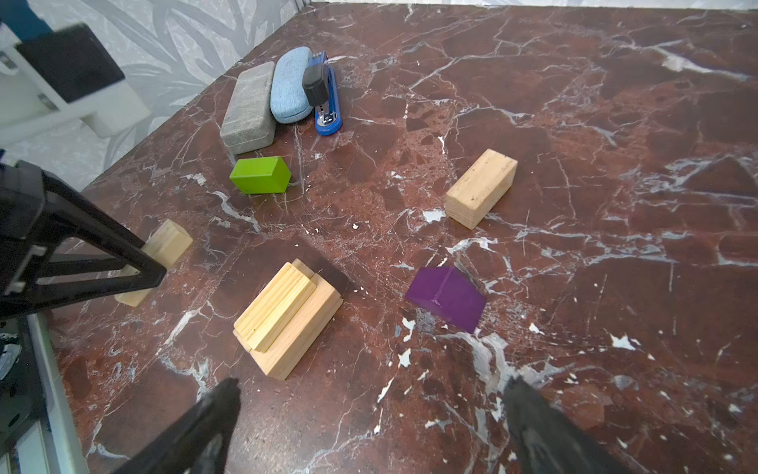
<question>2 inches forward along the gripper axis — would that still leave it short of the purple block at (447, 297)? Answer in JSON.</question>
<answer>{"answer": true}</answer>
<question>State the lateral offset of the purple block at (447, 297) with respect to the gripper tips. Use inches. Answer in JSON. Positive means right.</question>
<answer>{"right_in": 2.3}</answer>
